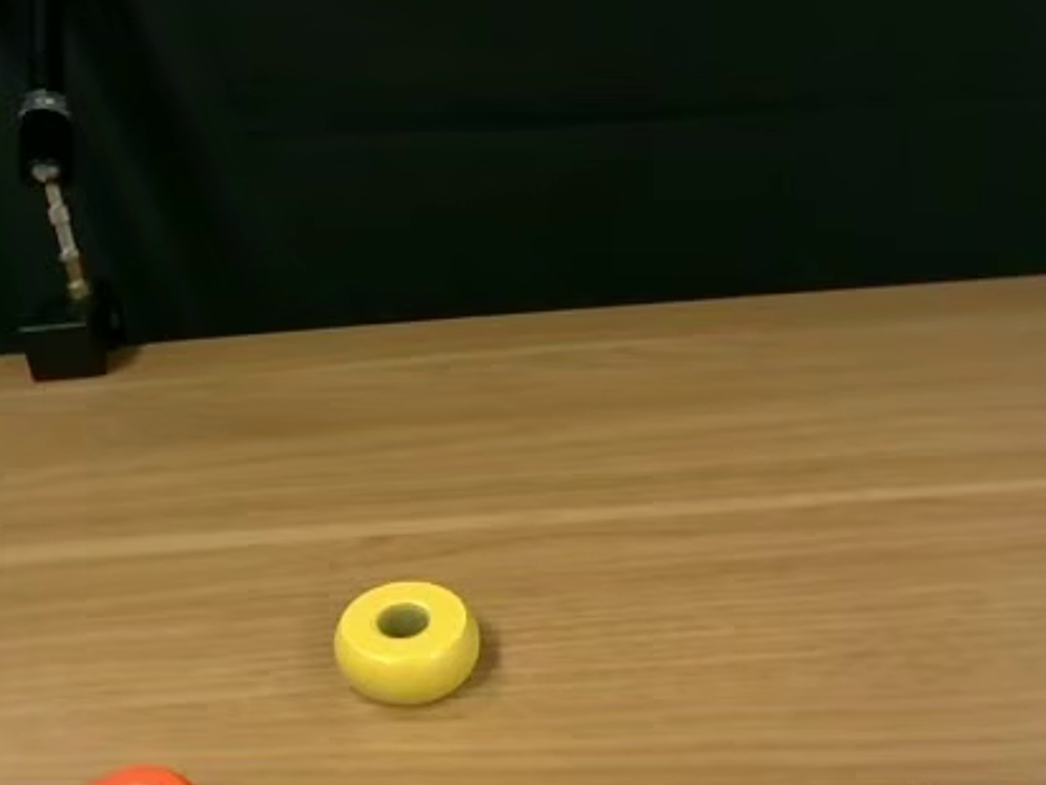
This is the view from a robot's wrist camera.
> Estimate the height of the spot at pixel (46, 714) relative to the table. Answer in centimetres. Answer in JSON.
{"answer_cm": 0.0}
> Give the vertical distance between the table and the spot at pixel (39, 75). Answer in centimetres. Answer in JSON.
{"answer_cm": 15.8}
